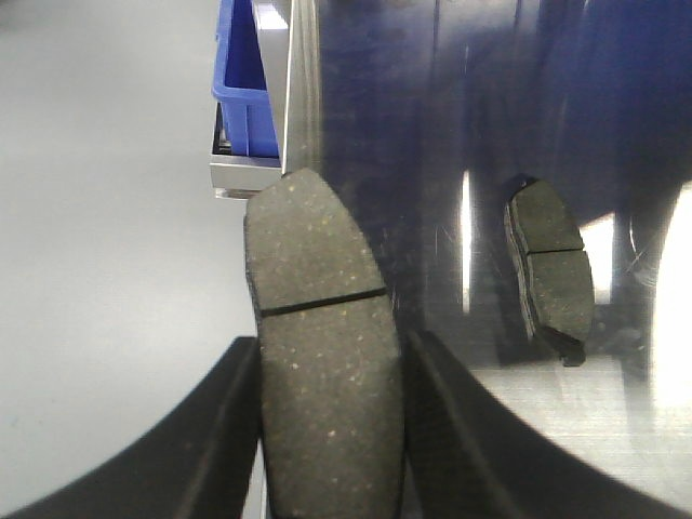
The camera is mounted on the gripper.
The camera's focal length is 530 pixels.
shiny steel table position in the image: (x=606, y=434)
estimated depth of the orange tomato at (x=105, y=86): no orange tomato visible
